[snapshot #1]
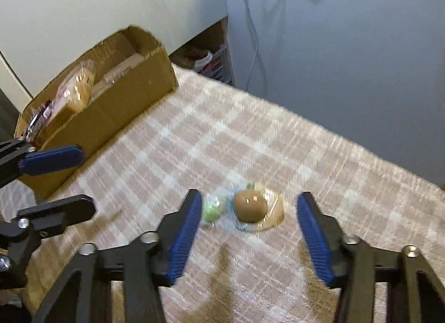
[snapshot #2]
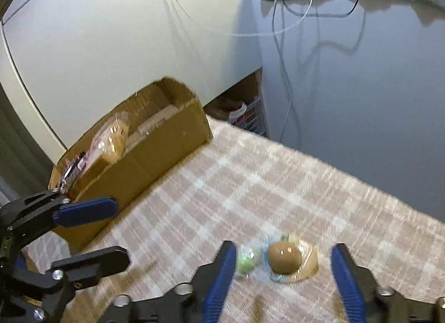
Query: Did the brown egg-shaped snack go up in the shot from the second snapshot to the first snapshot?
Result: Yes.
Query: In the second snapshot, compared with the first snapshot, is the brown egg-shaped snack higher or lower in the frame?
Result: Lower.
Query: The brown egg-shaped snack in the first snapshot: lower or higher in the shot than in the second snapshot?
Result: Higher.
